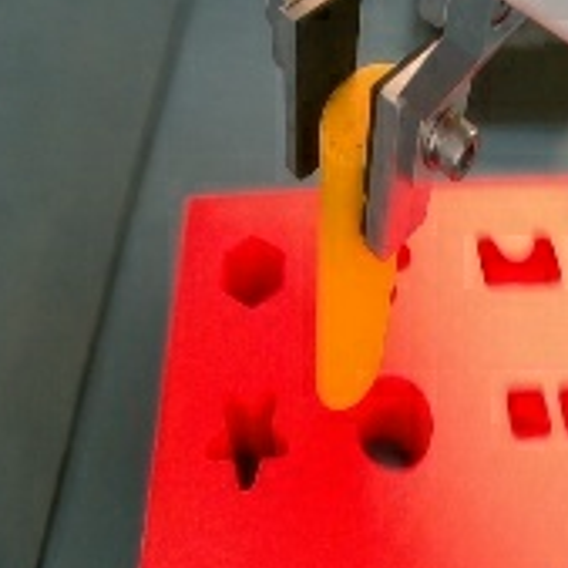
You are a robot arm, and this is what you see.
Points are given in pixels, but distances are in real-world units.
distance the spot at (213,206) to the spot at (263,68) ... 17 cm
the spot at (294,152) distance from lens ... 14 cm
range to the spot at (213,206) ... 31 cm
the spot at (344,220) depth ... 15 cm
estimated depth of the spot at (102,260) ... 35 cm
